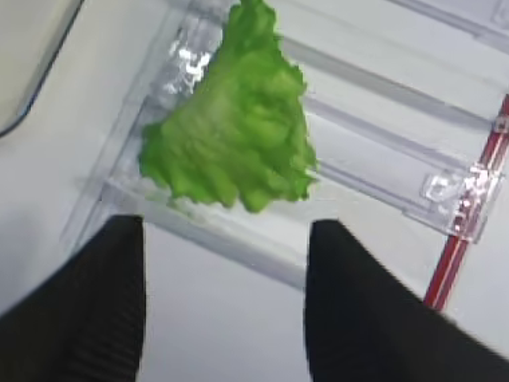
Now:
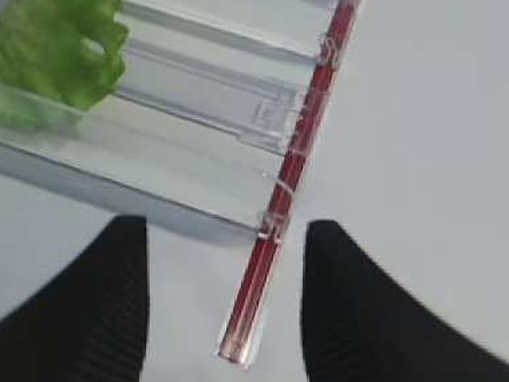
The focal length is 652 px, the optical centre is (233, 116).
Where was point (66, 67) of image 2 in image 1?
[246, 178]
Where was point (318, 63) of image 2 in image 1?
[491, 131]
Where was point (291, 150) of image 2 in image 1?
[453, 233]
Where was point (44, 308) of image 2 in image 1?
on the gripper
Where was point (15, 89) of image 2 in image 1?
[194, 177]
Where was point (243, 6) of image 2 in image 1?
[416, 50]
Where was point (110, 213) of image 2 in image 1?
[277, 286]
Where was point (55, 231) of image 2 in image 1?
[229, 300]
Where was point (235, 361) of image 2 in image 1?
out of view
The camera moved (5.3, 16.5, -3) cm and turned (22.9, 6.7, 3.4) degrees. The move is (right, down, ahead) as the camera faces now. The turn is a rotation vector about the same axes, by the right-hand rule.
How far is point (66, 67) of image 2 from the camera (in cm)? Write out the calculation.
In image 1: (246, 178)
Lens distortion: small
With the camera's turn undone = (246, 178) rotated by (-22.9, -6.7, -3.4) degrees = (178, 470)
Disparity in y = 470 - 67 = 403 px
Pixels from centre = 470 - 116 = 354 px
Depth = (focal length * move down - pixels from centre * move ahead) / disparity = (652 * 16.5 - 354 * (-3)) / 403 = (10758 - (-1062)) / 403 = 11820 / 403 = 29.3 cm
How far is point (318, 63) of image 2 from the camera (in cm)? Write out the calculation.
In image 1: (491, 131)
Lens distortion: small
With the camera's turn undone = (491, 131) rotated by (-22.9, -6.7, -3.4) degrees = (433, 388)
Disparity in y = 388 - 63 = 325 px
Pixels from centre = 388 - 116 = 272 px
Depth = (focal length * move down - pixels from centre * move ahead) / disparity = (652 * 16.5 - 272 * (-3)) / 325 = (10758 - (-816)) / 325 = 11574 / 325 = 35.6 cm
